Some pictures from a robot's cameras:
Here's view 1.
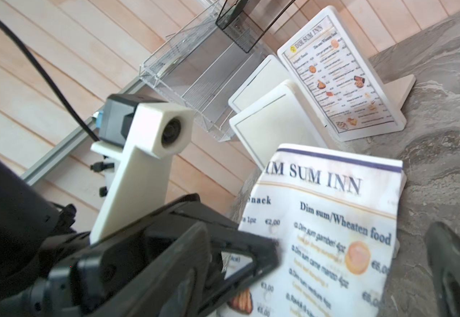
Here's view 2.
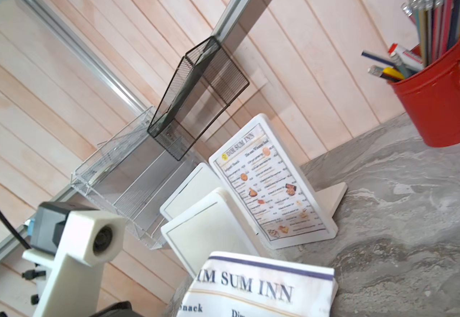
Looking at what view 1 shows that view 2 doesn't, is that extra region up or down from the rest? Down.
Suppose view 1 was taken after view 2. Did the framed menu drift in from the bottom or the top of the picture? The bottom.
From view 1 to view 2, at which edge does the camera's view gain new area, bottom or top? Top.
